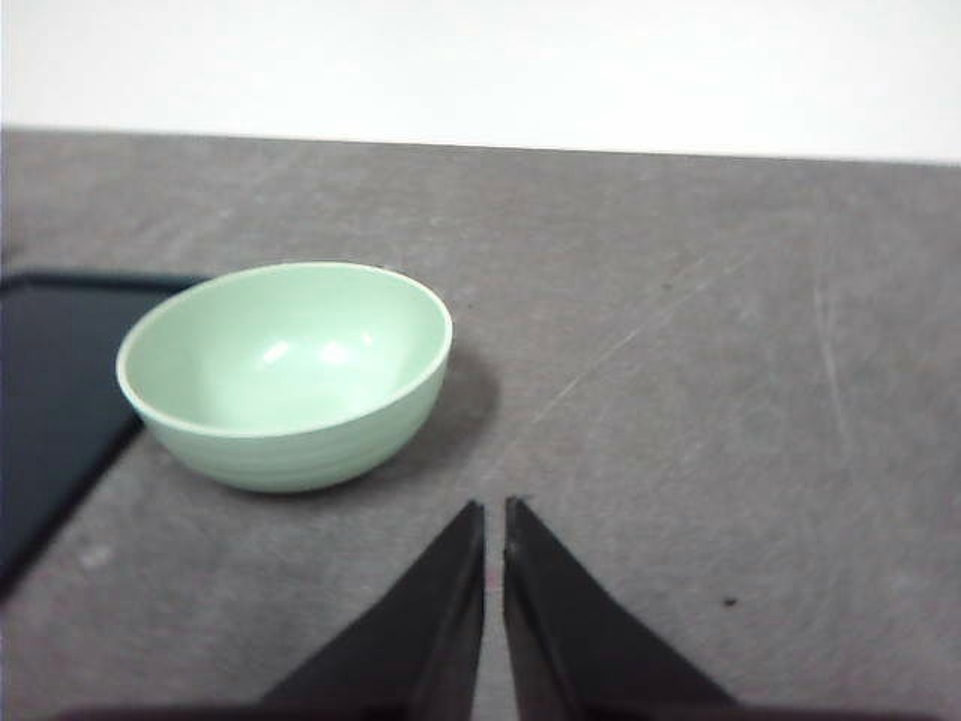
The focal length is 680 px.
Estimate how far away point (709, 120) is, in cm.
66.3
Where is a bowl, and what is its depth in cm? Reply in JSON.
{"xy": [287, 373], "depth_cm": 35.9}
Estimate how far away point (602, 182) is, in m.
0.618
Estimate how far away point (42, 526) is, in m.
0.267
